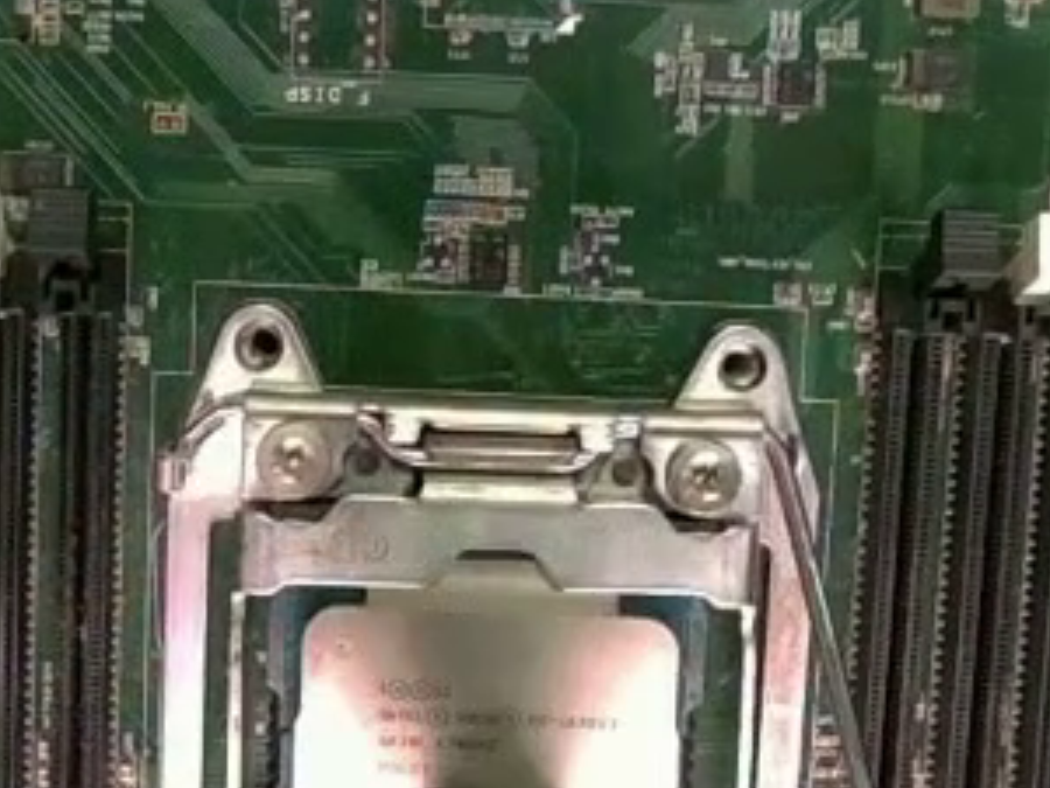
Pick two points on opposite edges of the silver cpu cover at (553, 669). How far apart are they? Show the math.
Real span ≈ 7.6 cm
Endpoints: (163, 663), (807, 673)
Apparent span = √((807 − 163)² + (673 − 663)²) = 644 px
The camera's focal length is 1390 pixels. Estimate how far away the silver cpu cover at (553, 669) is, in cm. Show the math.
Depth = focal length × real span / apparent span = 1390 × 7.6 / 644 = 16.4 cm
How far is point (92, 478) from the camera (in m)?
0.161
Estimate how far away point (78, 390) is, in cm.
15.9
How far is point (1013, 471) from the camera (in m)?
0.159
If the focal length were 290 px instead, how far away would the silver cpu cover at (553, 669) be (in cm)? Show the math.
Depth = focal length × real span / apparent span = 290 × 7.6 / 644 = 3.4 cm
